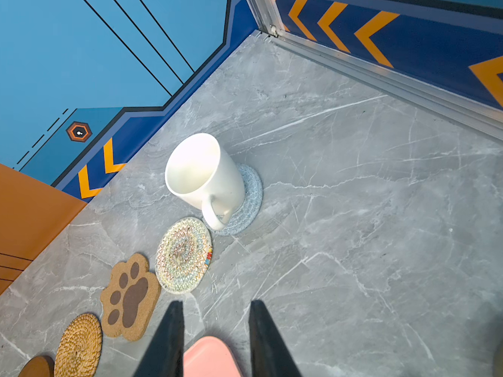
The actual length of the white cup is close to 11.3 centimeters.
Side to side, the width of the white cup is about 7.3 centimeters.
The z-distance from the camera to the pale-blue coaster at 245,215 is 35.9 centimeters.
